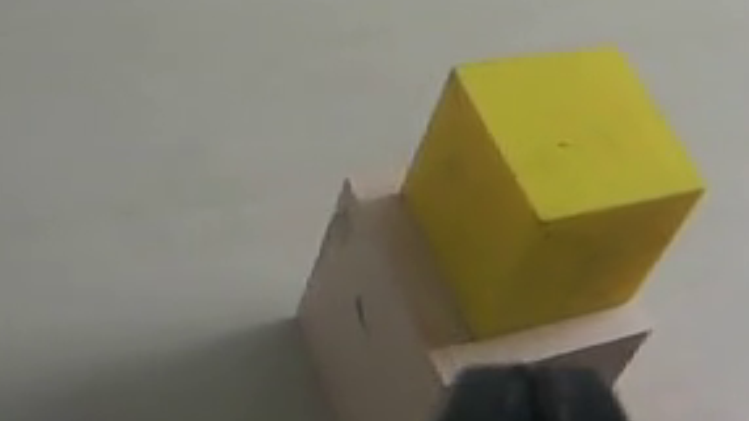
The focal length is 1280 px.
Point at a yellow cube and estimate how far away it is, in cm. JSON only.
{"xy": [548, 189], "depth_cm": 35.1}
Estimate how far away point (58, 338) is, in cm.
43.1
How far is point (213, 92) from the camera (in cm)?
52.9
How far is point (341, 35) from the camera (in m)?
0.580
